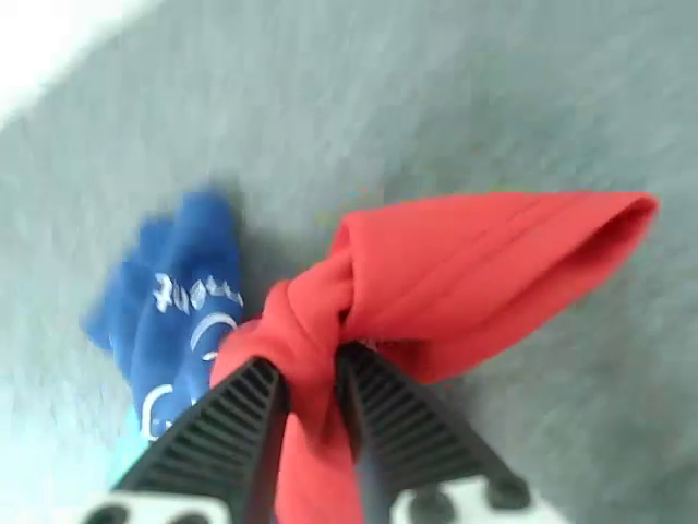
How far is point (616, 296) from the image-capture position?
27.1 cm

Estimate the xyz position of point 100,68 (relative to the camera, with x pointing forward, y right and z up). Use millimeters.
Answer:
(377, -188, 149)

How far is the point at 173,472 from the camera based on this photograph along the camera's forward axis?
83 mm

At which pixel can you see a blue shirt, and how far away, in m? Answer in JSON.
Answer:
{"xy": [180, 307], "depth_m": 0.314}

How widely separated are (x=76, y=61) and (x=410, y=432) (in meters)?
0.41

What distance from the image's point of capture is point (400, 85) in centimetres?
31.3

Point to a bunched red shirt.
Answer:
[480, 274]

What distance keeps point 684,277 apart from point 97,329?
1.165 feet

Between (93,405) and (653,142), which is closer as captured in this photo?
(653,142)

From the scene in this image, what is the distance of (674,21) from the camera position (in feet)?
0.89

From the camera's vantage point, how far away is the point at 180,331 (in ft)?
1.03

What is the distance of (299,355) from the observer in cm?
12.2

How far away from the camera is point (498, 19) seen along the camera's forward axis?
0.30 m

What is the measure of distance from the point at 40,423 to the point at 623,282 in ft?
1.34

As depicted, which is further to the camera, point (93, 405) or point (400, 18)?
point (93, 405)

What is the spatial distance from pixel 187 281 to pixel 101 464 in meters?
0.15

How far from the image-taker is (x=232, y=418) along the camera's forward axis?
0.10 m

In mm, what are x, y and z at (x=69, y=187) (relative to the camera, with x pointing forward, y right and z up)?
(378, -213, 58)

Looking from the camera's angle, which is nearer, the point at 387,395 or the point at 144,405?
the point at 387,395
